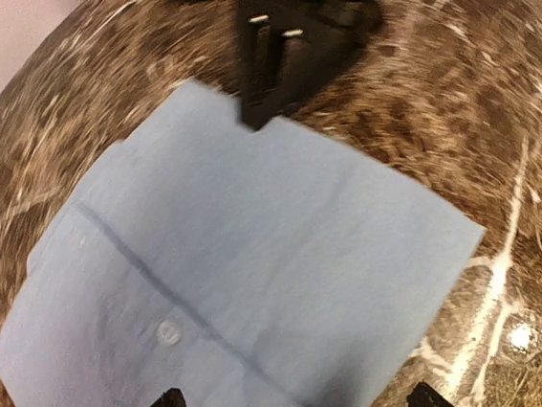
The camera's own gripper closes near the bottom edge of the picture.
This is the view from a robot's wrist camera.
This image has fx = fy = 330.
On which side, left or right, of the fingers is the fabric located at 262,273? Left
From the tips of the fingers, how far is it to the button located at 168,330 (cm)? 8.0 centimeters
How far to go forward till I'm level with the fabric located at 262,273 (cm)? 6.6 centimeters
